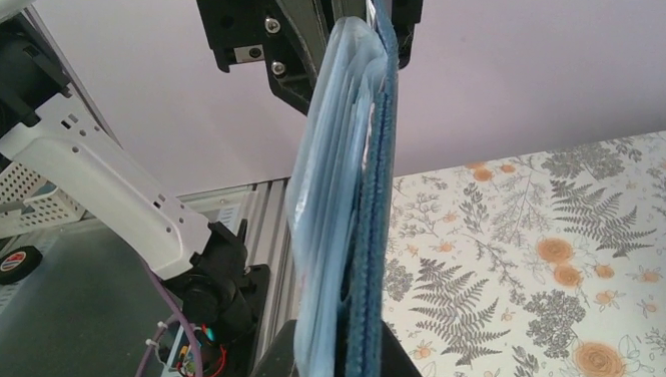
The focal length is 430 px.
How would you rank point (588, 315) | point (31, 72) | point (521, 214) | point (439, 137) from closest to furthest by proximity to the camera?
point (31, 72)
point (588, 315)
point (521, 214)
point (439, 137)

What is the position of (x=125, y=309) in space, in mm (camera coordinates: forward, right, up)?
(621, -302, -175)

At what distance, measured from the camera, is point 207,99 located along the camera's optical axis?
2.283 ft

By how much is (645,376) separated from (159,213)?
1.583 ft

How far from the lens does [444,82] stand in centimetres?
66.0

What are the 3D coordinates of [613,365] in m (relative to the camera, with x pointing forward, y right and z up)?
(0.409, 0.269, -0.170)

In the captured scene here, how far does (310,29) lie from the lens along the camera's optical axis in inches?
5.92

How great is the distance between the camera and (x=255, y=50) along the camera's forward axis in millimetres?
206

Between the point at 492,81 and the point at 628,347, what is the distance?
1.312ft

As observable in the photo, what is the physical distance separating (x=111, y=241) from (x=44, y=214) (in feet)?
0.60

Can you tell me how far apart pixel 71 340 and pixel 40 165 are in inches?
13.67

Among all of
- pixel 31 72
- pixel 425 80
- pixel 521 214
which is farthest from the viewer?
pixel 425 80

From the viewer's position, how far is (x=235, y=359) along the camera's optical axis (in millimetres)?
499

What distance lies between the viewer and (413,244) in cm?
59.3

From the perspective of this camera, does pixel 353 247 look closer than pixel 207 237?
Yes

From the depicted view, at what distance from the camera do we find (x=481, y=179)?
0.66m

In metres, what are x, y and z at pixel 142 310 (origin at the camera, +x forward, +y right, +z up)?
(0.611, -0.272, -0.174)

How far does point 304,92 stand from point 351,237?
12.6 centimetres

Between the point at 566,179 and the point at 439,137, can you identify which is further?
the point at 439,137

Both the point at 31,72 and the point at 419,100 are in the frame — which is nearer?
the point at 31,72

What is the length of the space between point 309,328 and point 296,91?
0.14 meters

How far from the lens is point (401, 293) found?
53.4 cm

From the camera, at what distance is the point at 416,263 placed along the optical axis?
56.6cm
